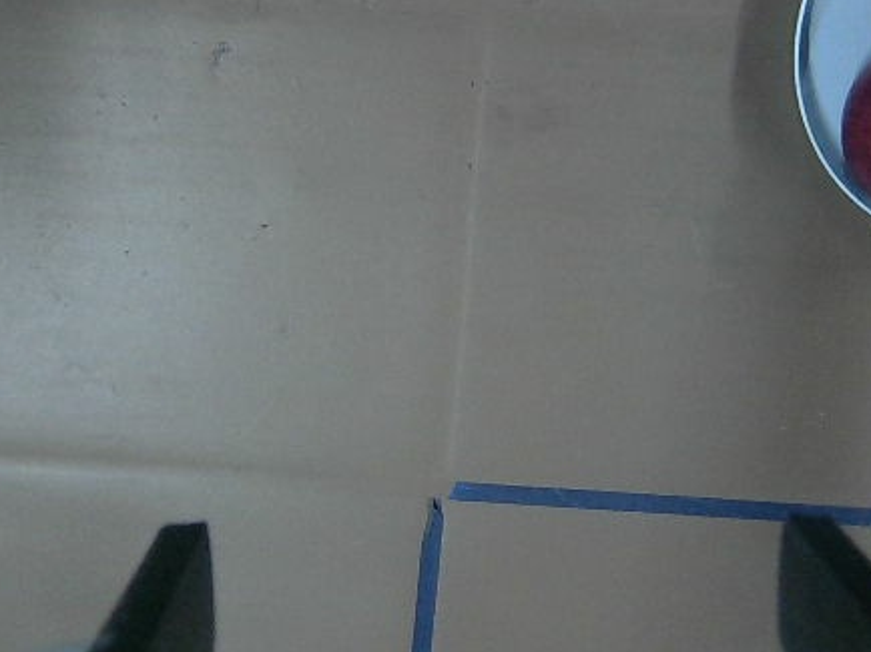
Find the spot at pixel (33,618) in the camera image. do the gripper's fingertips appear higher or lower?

higher

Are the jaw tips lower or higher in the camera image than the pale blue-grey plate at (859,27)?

lower

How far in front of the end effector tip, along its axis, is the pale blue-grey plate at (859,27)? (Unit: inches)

10.6

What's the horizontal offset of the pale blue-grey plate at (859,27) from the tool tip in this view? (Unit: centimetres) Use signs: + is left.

-18.2

